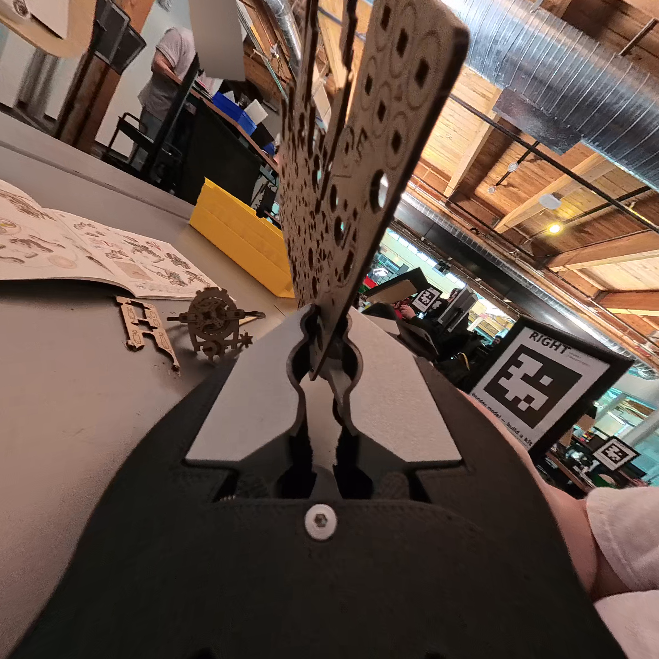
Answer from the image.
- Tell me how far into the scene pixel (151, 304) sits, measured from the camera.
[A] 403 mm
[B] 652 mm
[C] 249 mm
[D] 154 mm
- C
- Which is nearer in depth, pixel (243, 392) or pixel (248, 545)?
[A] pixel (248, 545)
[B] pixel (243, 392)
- A
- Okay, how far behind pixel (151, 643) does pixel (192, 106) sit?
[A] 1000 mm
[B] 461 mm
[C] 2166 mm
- C
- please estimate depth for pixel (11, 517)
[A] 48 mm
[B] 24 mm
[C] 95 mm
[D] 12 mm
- C
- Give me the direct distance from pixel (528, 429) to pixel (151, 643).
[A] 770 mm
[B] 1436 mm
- A
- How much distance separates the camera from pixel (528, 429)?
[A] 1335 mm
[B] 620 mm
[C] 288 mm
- B
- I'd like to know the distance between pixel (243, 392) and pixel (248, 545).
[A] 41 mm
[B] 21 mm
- A
